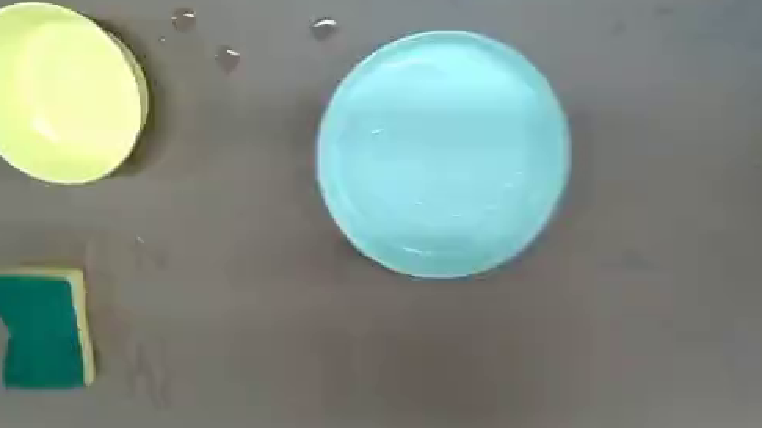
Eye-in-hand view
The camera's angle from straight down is 17 deg.
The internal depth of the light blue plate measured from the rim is 0.012 meters.
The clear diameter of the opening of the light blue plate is 0.171 meters.
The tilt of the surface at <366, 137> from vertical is 84 deg.
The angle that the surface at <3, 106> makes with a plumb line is 24 deg.
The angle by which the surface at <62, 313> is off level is 1 deg.
